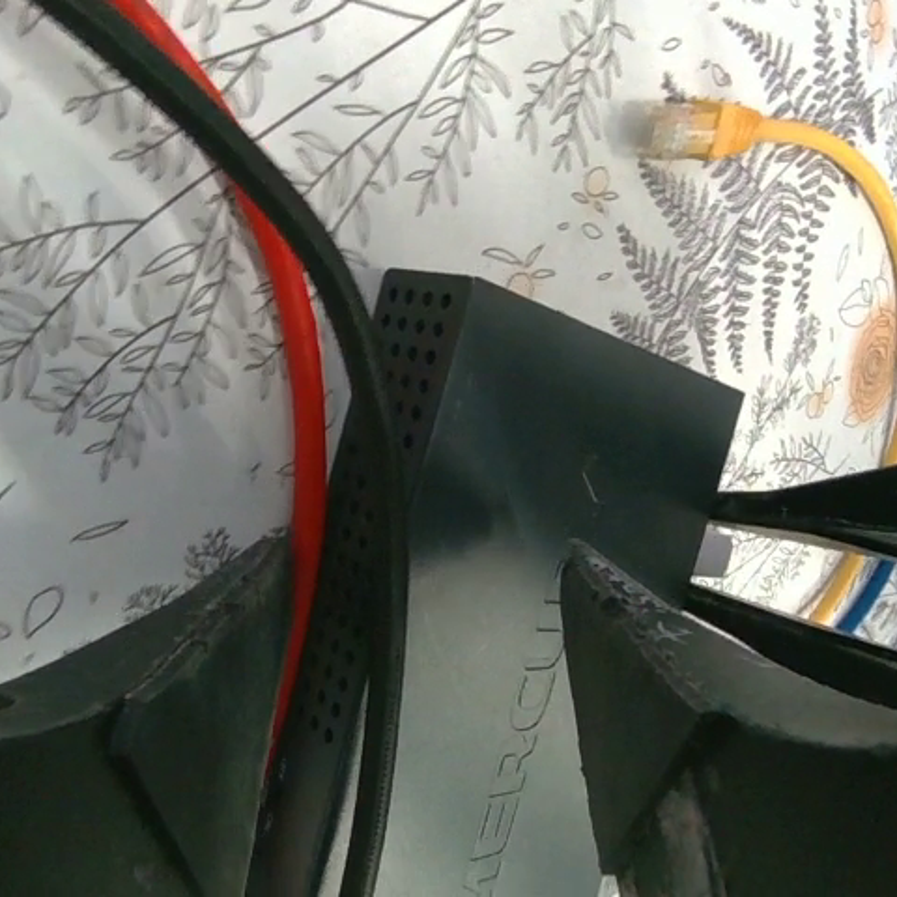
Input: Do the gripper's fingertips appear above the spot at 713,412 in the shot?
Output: No
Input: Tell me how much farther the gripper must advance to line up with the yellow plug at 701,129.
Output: 10.8cm
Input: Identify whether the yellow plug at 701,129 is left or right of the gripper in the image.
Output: Right
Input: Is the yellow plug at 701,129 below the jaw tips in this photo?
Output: No
